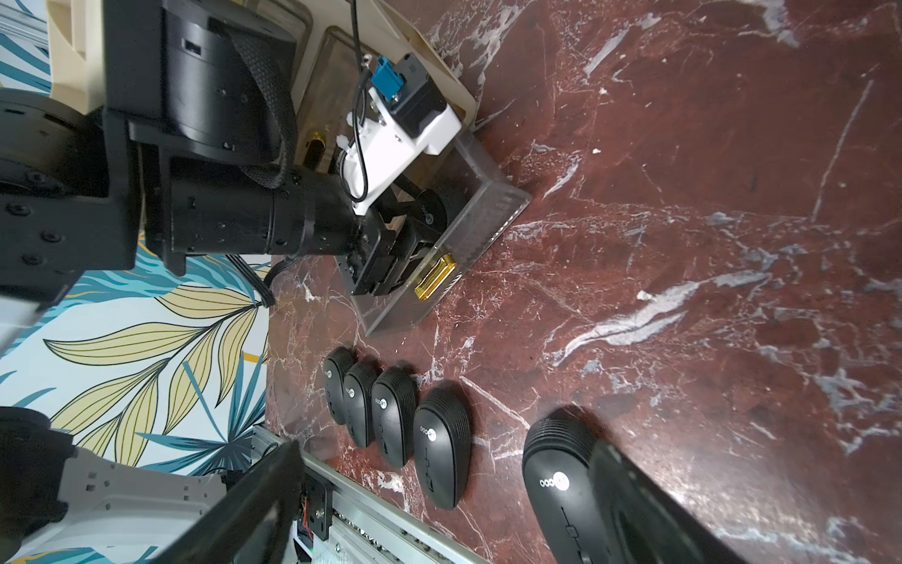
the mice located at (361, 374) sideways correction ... left by 10.1 cm
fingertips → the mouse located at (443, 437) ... 19.9 cm
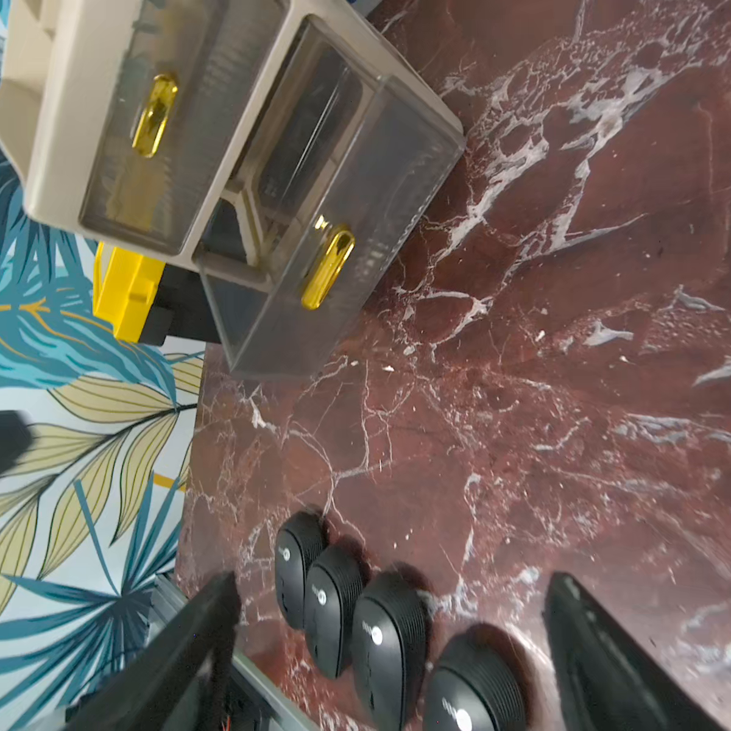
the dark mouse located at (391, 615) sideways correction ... right by 0.2 cm
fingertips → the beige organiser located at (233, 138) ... 28.0 cm
